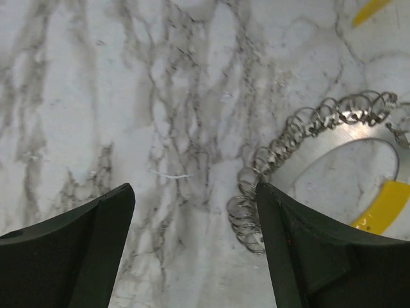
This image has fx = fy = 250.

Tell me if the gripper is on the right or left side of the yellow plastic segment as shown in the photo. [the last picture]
left
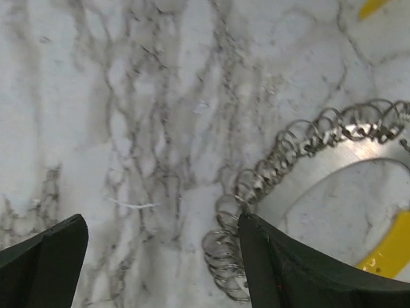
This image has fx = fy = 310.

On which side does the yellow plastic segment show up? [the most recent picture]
right
